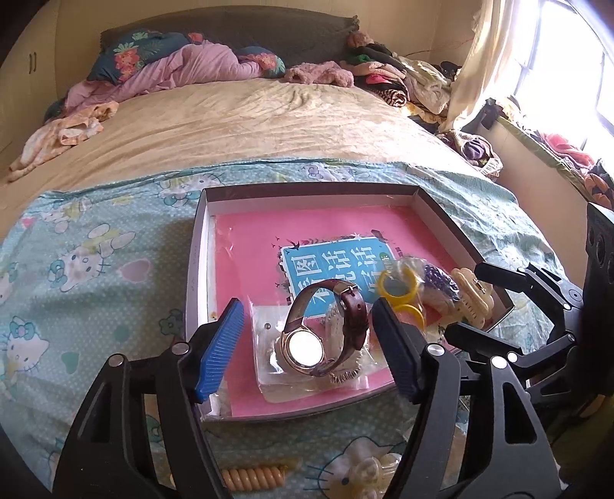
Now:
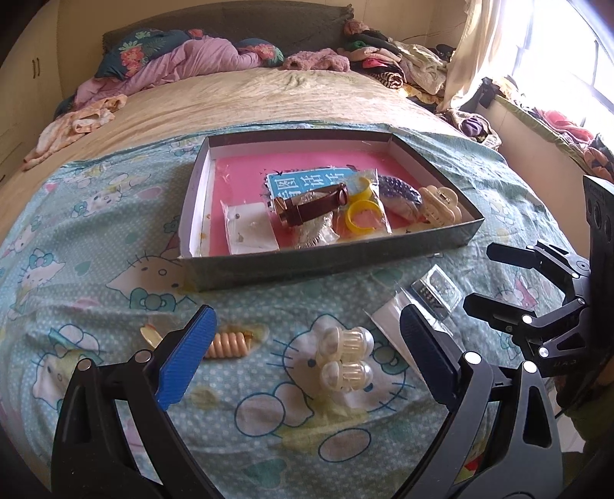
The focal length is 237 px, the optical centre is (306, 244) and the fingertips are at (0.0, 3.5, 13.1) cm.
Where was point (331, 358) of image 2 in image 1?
[369, 486]
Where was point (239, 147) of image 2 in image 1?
[244, 202]
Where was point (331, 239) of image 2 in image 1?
[371, 369]
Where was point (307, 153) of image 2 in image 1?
[325, 210]
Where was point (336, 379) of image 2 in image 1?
out of view
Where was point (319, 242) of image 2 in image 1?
[357, 374]
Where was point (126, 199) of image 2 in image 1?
[108, 275]
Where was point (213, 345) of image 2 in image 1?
[248, 479]
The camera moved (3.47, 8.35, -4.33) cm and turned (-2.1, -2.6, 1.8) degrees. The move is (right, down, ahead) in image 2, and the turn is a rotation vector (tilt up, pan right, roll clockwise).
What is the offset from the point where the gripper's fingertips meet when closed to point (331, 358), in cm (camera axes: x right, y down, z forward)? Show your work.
In image 1: (369, 486)
Lens distortion: too large to triangulate
Depth by eye ≈ 13.4 cm
Right of the camera ≈ 1.6 cm
Down from the camera ≈ 7.1 cm
Offset = (right, down, depth) - fingertips = (1.6, 7.1, 13.4) - (0.0, 3.5, 13.1) = (1.6, 3.6, 0.3) cm
Between the fingers? no
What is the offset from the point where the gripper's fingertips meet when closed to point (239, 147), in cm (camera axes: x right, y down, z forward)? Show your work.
In image 1: (244, 202)
Lens distortion: too large to triangulate
Depth by eye ≈ 31.0 cm
Right of the camera ≈ -9.6 cm
Down from the camera ≈ -14.0 cm
Offset = (right, down, depth) - fingertips = (-9.6, -14.0, 31.0) - (0.0, 3.5, 13.1) = (-9.6, -17.5, 17.9) cm
Between the fingers? no
